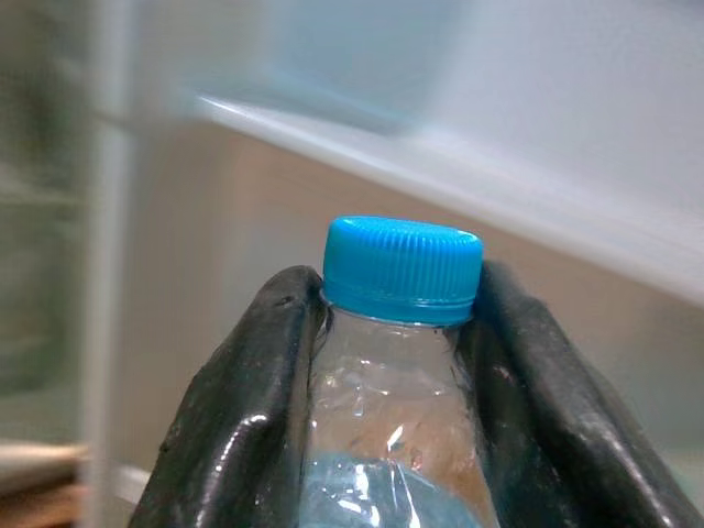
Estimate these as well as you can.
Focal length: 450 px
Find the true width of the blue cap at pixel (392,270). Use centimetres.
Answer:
around 1.8 cm
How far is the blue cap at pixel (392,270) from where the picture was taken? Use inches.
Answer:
around 3.1 in
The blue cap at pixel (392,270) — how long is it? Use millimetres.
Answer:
around 29 mm
